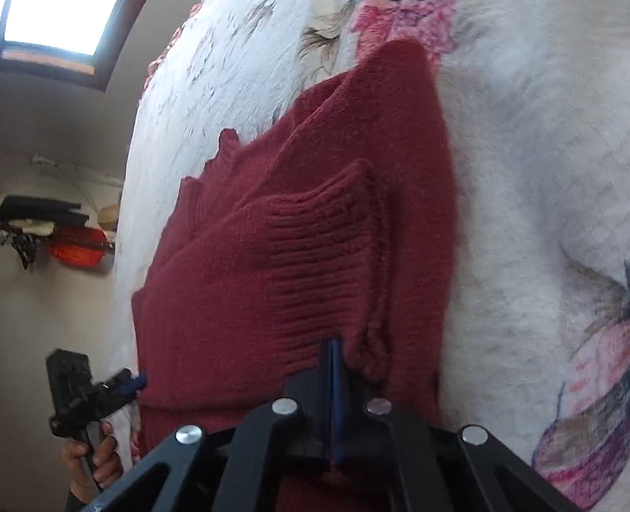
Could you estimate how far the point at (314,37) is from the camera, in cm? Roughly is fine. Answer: I'd say 17cm.
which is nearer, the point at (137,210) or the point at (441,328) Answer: The point at (441,328).
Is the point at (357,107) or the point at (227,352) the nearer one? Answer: the point at (357,107)
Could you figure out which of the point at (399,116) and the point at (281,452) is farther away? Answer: It would be the point at (399,116).
